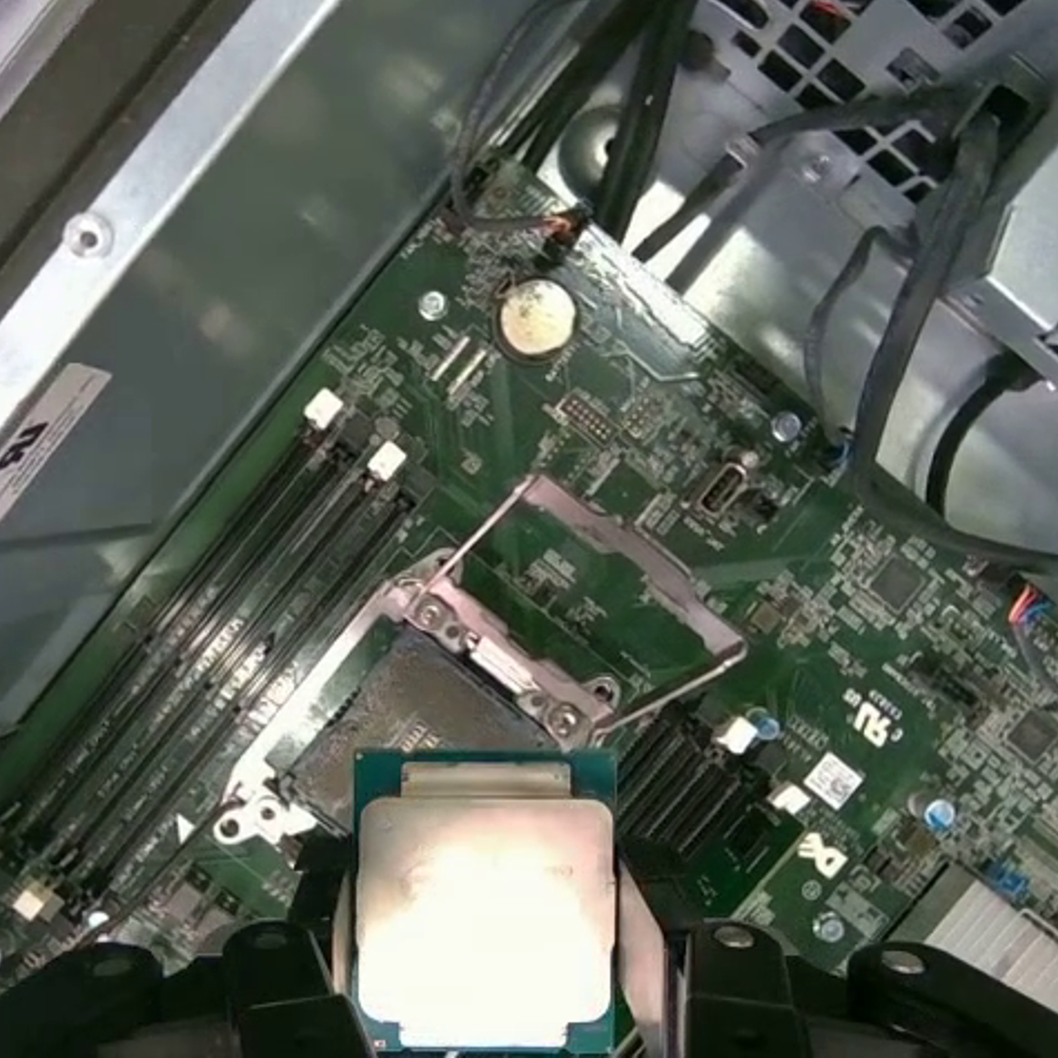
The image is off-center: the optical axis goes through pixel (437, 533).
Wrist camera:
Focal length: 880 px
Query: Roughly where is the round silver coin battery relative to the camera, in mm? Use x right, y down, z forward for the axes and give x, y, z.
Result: (28, -56, 234)
